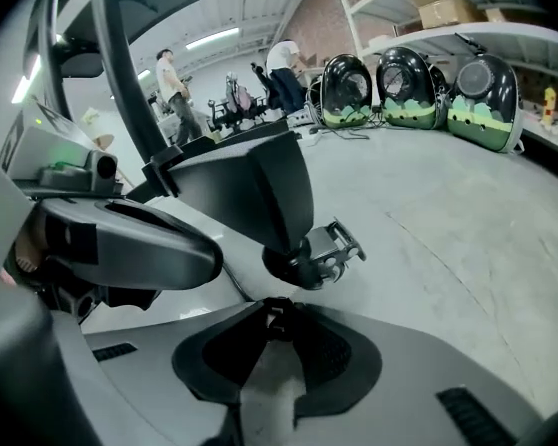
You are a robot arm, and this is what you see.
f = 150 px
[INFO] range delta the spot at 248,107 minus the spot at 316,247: 221.0cm
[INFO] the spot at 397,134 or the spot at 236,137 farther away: The spot at 397,134
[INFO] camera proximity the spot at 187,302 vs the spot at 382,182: The spot at 187,302
